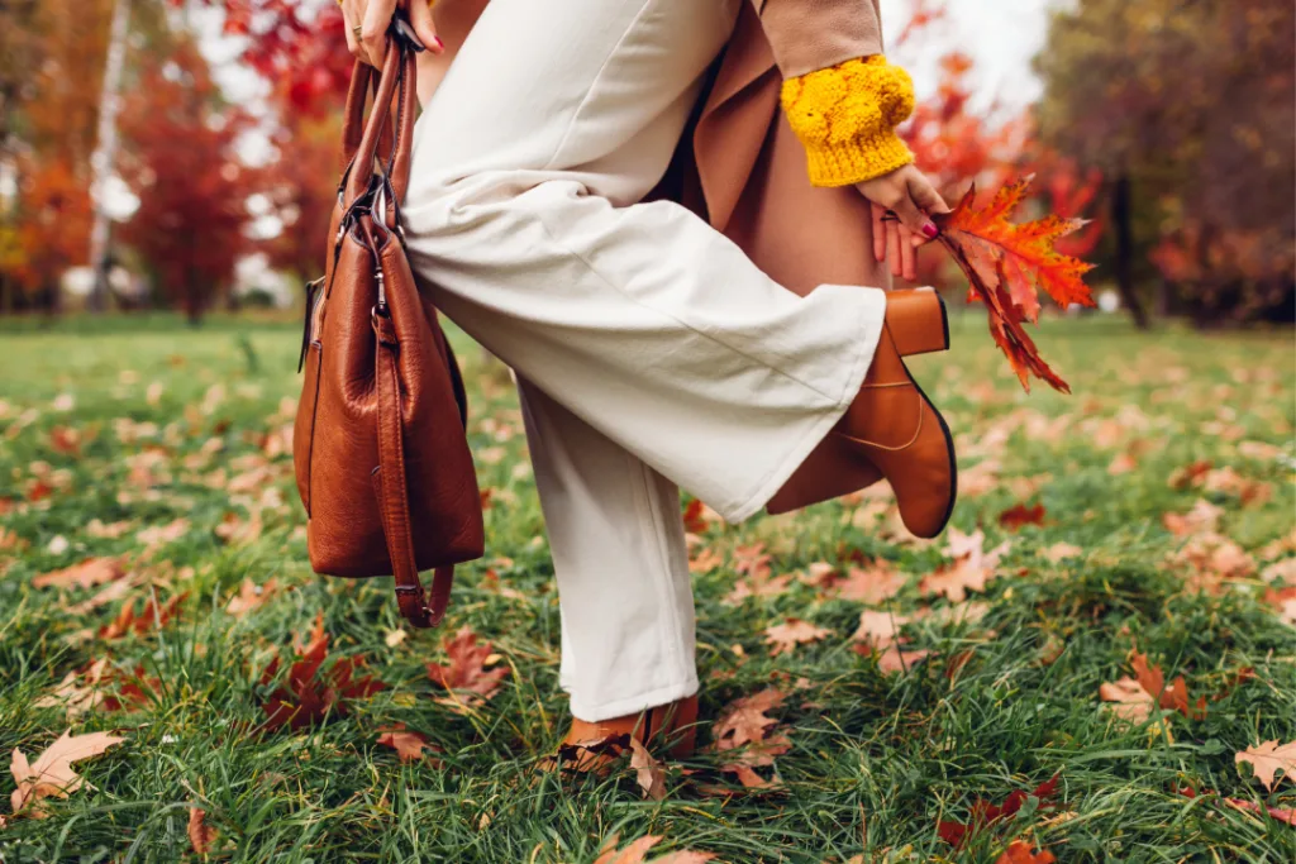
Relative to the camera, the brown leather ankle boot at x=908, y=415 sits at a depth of 117.4 cm.
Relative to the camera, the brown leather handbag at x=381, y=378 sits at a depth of 107.6 cm.
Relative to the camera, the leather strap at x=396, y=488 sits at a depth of 107.3 cm.
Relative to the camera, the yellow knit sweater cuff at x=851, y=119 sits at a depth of 117.6 cm.
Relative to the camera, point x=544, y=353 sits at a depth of 118.0 cm.
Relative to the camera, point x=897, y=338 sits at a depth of 117.0 cm.
